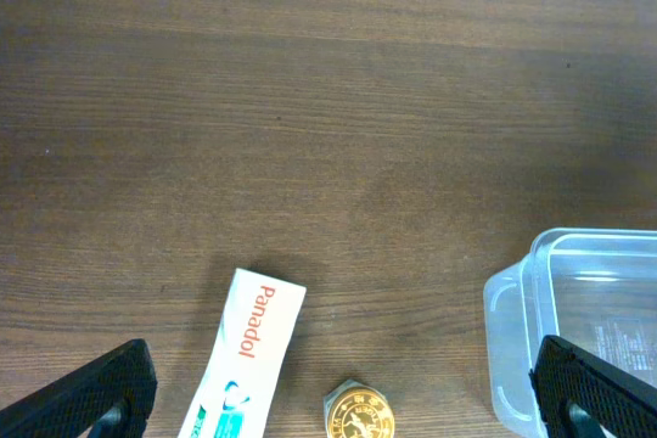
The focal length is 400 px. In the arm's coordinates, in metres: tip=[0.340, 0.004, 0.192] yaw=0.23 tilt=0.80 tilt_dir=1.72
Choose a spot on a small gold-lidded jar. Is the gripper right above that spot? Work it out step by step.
Small gold-lidded jar: at (359, 414)
Spot straight below the gripper: (321, 360)
Error right in the picture ≈ 0.022 m
Error up in the picture ≈ -0.029 m
Picture right, in the arm's axes = (cos(yaw), sin(yaw)) = (cos(0.23), sin(0.23)) = (0.974, 0.228)
Picture up, in the arm's axes = (-sin(yaw), cos(yaw)) = (-0.228, 0.974)
Move = error right × picture right + error up × picture up = 0.022 × (0.974, 0.228) + (-0.029) × (-0.228, 0.974) = (0.028, -0.023) m
Goal = tip + move = (0.340, 0.004) + (0.028, -0.023) = (0.368, -0.019) m
Length of the move = √(0.028² + (-0.023)²) = 0.036 m
Lined up (within 0.02 m)? 0.036 ≥ 0.02, so no
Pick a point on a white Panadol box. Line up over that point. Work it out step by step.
White Panadol box: at (234, 394)
Spot straight below the gripper: (321, 360)
Error right in the picture ≈ -0.053 m
Error up in the picture ≈ -0.020 m
Picture right, in the arm's axes = (cos(yaw), sin(yaw)) = (cos(0.23), sin(0.23)) = (0.974, 0.228)
Picture up, in the arm's axes = (-sin(yaw), cos(yaw)) = (-0.228, 0.974)
Move = error right × picture right + error up × picture up = -0.053 × (0.974, 0.228) + (-0.020) × (-0.228, 0.974) = (-0.047, -0.032) m
Goal = tip + move = (0.340, 0.004) + (-0.047, -0.032) = (0.293, -0.028) m
Length of the move = √((-0.047)² + (-0.032)²) = 0.057 m
Lined up already (within 0.02 m)? 0.057 ≥ 0.02, so no
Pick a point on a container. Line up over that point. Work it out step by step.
Container: at (629, 291)
Spot straight below the gripper: (321, 360)
Error right in the picture ≈ 0.254 m
Error up in the picture ≈ 0.055 m
Picture right, in the arm's axes = (cos(yaw), sin(yaw)) = (cos(0.23), sin(0.23)) = (0.974, 0.228)
Picture up, in the arm's axes = (-sin(yaw), cos(yaw)) = (-0.228, 0.974)
Move = error right × picture right + error up × picture up = 0.254 × (0.974, 0.228) + 0.055 × (-0.228, 0.974) = (0.235, 0.111) m
Goal = tip + move = (0.340, 0.004) + (0.235, 0.111) = (0.575, 0.115) m
Length of the move = √(0.235² + 0.111²) = 0.260 m
Lined up already (within 0.02 m)? 0.260 ≥ 0.02, so no
